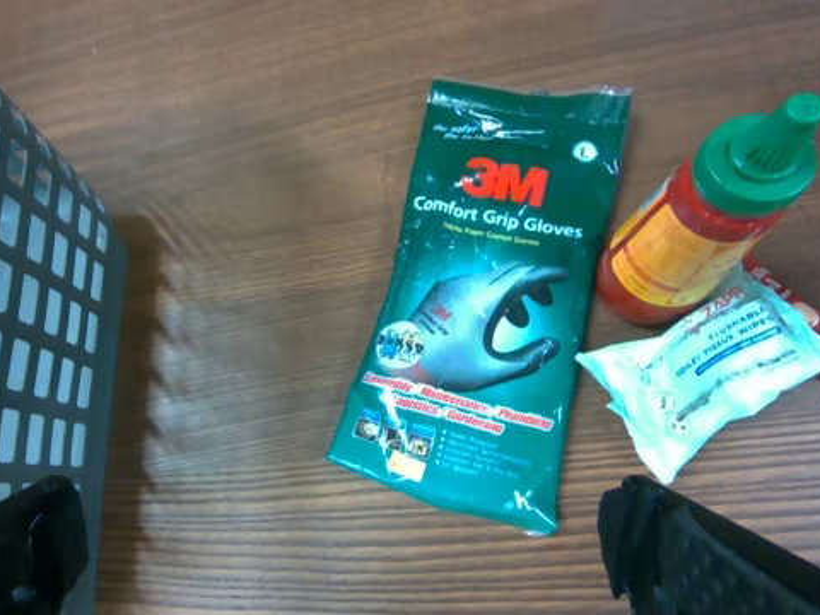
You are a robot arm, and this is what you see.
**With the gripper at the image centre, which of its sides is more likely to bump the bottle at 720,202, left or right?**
Right

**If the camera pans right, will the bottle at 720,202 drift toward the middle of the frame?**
Yes

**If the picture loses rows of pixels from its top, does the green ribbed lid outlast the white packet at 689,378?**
No

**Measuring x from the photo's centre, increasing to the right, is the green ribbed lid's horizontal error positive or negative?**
Positive

